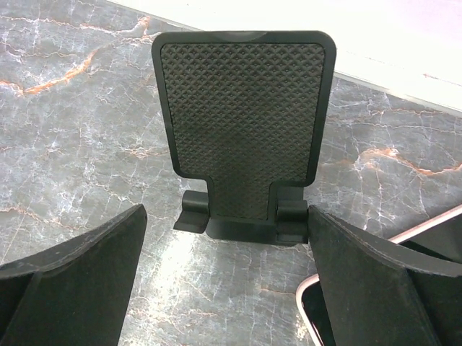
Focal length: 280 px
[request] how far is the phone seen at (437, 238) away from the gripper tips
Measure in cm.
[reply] 14.3 cm
